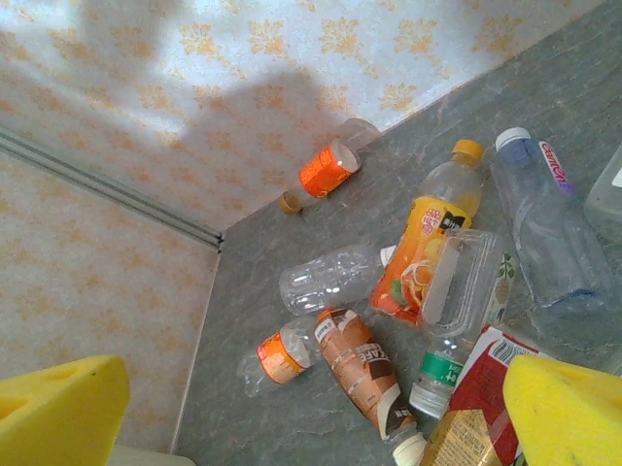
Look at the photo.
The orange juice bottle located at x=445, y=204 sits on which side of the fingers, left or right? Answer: Confirmed: right.
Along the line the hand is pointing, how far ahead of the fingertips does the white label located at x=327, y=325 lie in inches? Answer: About 10 in.
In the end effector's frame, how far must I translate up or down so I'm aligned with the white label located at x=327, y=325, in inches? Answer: The gripper's vertical error to the white label located at x=327, y=325, expressed in its own frame, is 8 in down.
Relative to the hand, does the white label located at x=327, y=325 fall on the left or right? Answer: That's right.
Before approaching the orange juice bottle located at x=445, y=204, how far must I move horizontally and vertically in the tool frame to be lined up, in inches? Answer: It's 5 in to the right and 3 in down.
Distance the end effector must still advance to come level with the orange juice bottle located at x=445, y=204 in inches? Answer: About 11 in, forward only.
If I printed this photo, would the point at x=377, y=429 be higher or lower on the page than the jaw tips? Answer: The point at x=377, y=429 is lower in the photo.
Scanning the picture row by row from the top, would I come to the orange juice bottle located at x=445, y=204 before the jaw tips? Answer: Yes.
